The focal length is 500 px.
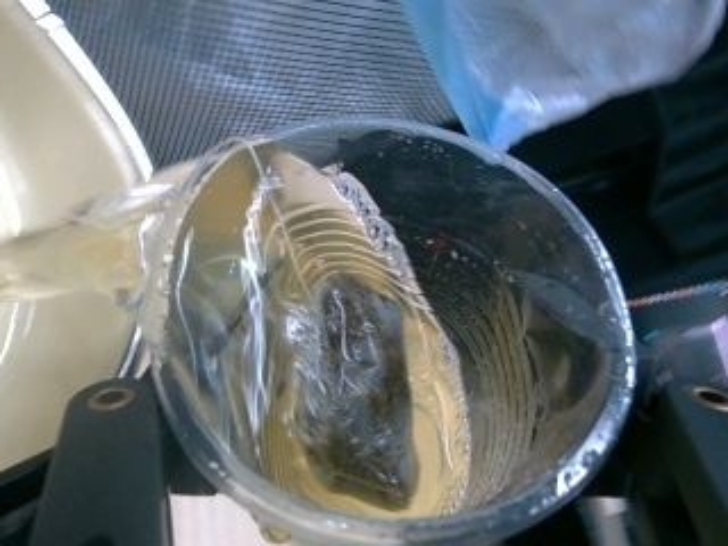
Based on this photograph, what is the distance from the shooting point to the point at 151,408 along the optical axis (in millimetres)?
68

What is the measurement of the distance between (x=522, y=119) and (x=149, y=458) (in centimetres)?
18.5

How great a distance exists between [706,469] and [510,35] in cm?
14.4

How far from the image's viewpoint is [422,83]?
216 millimetres

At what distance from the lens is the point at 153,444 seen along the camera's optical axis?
2.41 inches

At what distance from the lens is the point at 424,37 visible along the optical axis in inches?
6.29

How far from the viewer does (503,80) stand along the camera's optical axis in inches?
7.03

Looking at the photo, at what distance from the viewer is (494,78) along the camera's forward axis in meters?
0.177

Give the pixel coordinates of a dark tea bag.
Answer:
[356,381]

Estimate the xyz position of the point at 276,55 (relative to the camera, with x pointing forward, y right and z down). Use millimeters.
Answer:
(205, -37, -91)

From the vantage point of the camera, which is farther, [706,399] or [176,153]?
[176,153]

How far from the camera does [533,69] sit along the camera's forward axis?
0.585 ft

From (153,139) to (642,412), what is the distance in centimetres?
24.2

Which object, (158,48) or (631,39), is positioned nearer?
(631,39)

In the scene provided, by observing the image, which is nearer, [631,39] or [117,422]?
[117,422]

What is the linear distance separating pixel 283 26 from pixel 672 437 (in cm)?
19.0

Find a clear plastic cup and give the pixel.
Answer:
(390,331)

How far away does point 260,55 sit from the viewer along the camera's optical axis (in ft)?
0.675

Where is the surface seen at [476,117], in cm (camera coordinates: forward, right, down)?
(19.0, 4.2, -5.9)
